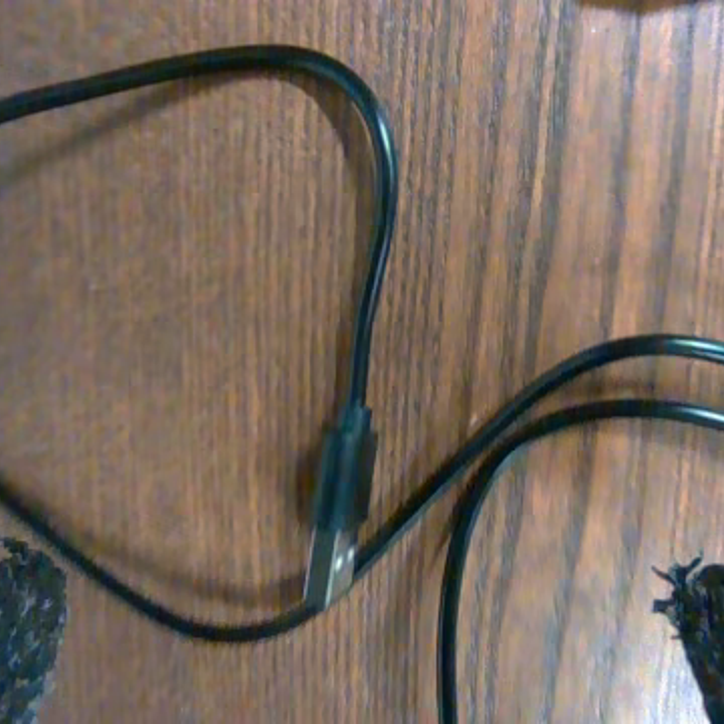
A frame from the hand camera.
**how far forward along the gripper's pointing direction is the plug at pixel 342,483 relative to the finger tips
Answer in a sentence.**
Ignoring sideways offset, the plug at pixel 342,483 is ahead of the fingertips along the tool axis by 2.3 centimeters.

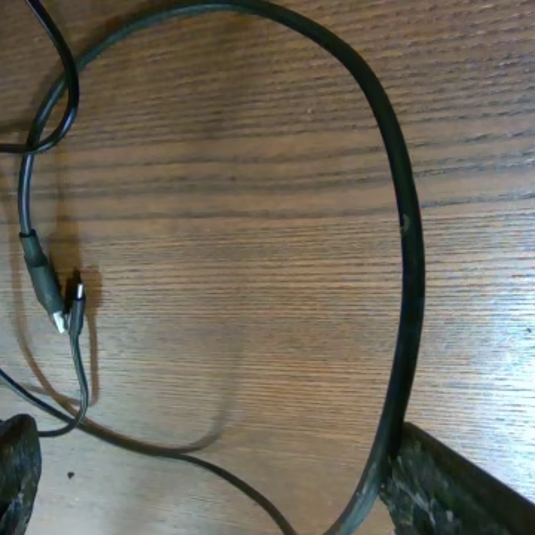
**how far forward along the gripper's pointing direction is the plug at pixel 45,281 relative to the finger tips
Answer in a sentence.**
Ignoring sideways offset, the plug at pixel 45,281 is ahead of the fingertips along the tool axis by 10.7 centimeters.

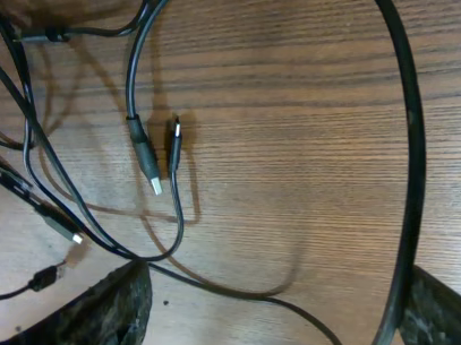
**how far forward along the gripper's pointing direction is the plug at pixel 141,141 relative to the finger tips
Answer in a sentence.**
Ignoring sideways offset, the plug at pixel 141,141 is ahead of the fingertips along the tool axis by 10.8 centimeters.

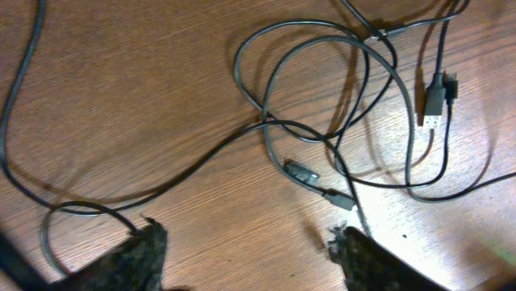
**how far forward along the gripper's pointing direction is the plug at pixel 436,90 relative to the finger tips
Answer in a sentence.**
Ignoring sideways offset, the plug at pixel 436,90 is ahead of the fingertips along the tool axis by 15.4 centimeters.

